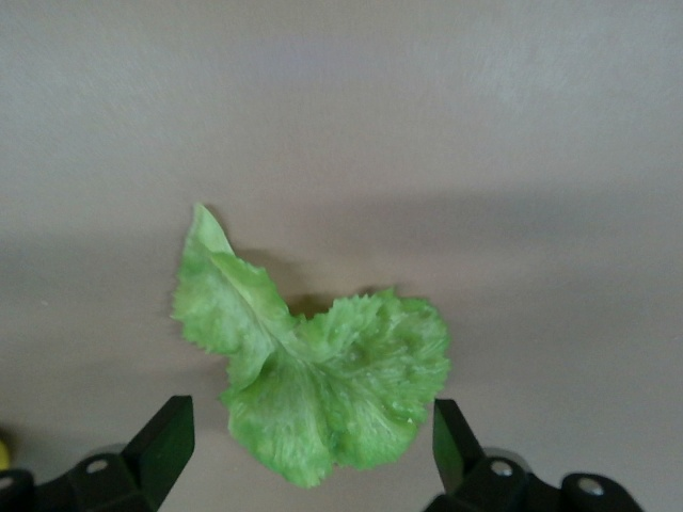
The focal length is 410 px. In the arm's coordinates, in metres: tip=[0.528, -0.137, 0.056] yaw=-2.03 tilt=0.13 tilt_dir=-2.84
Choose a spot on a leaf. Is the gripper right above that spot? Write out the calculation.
Leaf: at (333, 388)
Where the gripper would land: (313, 356)
Gap right in the image ≈ 0.010 m
Gap up in the image ≈ -0.023 m
Image right, in the arm's axes = (cos(yaw), sin(yaw)) = (cos(-2.03), sin(-2.03)) = (-0.443, -0.896)
Image up, in the arm's axes = (-sin(yaw), cos(yaw)) = (0.896, -0.443)
Move = gap right · image right + gap up · image up = 0.010 · (-0.443, -0.896) + (-0.023) · (0.896, -0.443) = (-0.025, 0.001) m
Goal = tip + move = (0.528, -0.137) + (-0.025, 0.001) = (0.503, -0.136) m
Distance to move = √((-0.025)² + 0.001²) = 0.025 m
Lined up (within 0.02 m)? 0.025 ≥ 0.02, so no
